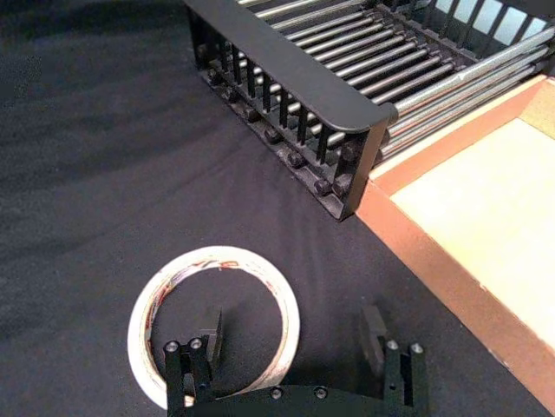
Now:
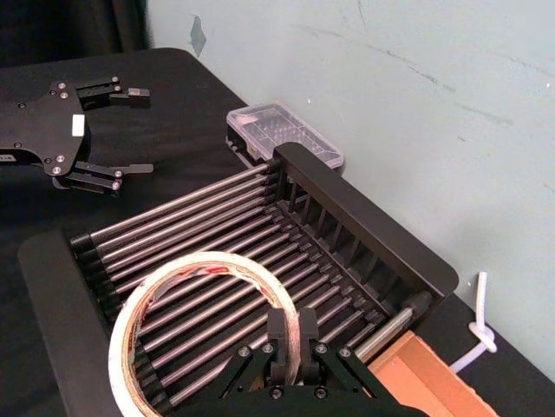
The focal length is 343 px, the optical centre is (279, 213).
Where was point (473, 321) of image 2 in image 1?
out of view
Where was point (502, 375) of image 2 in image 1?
out of view
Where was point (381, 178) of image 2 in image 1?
out of view
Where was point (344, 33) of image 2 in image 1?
out of view
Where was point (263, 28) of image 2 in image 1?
out of view
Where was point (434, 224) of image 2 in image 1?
out of view
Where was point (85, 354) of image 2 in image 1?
[252, 32]
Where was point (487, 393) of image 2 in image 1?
out of view
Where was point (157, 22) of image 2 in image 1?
out of view
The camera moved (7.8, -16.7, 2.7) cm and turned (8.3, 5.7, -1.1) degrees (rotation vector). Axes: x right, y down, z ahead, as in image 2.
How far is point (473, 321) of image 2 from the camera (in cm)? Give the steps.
Match in image 1: out of view, so can't triangulate
Depth ≈ 34.0 cm
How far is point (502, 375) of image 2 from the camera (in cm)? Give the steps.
Match in image 1: out of view, so can't triangulate
Depth ≈ 30.6 cm
